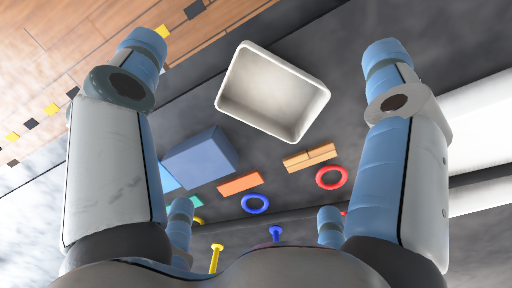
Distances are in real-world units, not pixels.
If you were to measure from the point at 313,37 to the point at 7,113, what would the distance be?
1.950 metres

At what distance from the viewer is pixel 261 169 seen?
38.8 cm

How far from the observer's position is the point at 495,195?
13.36 inches

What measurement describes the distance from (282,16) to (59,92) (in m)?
1.527

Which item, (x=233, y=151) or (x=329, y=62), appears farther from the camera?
(x=233, y=151)

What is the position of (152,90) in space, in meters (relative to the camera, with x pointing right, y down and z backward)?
(-0.044, -0.023, -0.089)

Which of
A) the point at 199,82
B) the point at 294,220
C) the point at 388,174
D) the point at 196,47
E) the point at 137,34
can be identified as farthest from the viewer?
the point at 196,47

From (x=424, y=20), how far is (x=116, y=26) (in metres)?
1.261

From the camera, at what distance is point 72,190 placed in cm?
5.0

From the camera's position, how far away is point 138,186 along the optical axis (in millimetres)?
54

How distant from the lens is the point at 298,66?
11.37 inches

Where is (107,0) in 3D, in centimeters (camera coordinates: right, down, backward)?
(-69.4, -67.1, -97.6)

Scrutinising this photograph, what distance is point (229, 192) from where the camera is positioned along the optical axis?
409mm

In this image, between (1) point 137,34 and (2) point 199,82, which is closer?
(1) point 137,34

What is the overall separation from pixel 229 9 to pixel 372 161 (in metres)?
1.123

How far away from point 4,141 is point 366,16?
2.211 m

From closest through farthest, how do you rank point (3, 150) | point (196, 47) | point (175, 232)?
point (175, 232) → point (196, 47) → point (3, 150)

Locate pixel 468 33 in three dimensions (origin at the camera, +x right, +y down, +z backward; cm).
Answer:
(26.4, -13.7, -26.0)

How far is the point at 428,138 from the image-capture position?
0.191 ft

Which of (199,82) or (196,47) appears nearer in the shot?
(199,82)

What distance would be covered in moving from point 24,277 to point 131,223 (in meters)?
1.011

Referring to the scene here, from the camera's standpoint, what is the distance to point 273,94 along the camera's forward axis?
30.7 centimetres

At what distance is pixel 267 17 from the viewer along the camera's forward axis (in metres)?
0.285
